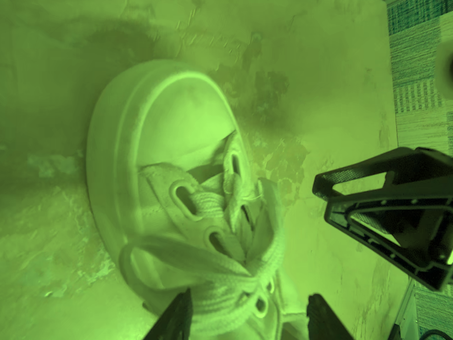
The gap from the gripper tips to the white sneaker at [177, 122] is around 90 millimetres.
